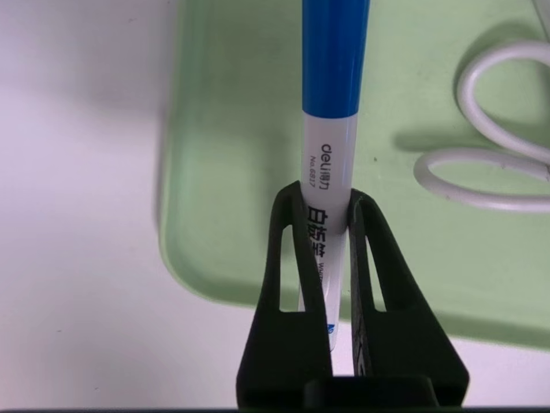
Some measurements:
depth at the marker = 5 inches
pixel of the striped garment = Not found
